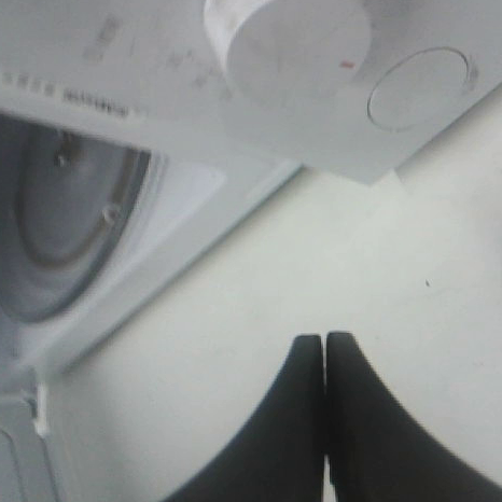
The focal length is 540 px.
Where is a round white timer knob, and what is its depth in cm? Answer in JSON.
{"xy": [284, 47], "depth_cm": 12.3}
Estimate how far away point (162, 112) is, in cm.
15.1
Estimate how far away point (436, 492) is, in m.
0.064
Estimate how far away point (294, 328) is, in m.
0.246
